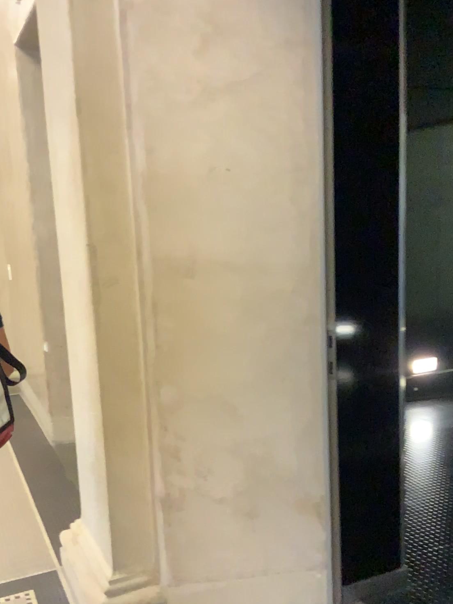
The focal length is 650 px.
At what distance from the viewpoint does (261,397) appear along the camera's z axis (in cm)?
238

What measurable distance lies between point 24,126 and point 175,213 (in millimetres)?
2669

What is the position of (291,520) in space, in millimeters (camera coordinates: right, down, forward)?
(249, 834, 2456)

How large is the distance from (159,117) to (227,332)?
77cm

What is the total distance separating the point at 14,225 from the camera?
4.72 meters

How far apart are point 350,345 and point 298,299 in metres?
0.29

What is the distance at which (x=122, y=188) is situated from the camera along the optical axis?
2.29 metres

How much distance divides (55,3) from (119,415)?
56.4 inches

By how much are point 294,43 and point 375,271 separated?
2.79 ft

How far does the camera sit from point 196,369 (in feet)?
7.68

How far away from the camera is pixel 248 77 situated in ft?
7.35

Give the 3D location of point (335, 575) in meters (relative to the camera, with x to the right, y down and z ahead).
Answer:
(0.43, 1.08, 2.53)

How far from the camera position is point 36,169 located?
4484 mm

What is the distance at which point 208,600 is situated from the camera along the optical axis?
2.44m

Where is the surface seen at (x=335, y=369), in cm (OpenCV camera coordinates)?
(41, 25, 243)

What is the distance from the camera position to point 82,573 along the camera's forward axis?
8.85 feet

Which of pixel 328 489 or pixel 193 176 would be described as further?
pixel 328 489

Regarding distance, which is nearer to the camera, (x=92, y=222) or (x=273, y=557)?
(x=92, y=222)

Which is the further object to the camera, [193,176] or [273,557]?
[273,557]

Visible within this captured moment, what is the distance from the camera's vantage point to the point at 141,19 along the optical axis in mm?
2187

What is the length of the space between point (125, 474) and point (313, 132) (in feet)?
4.59
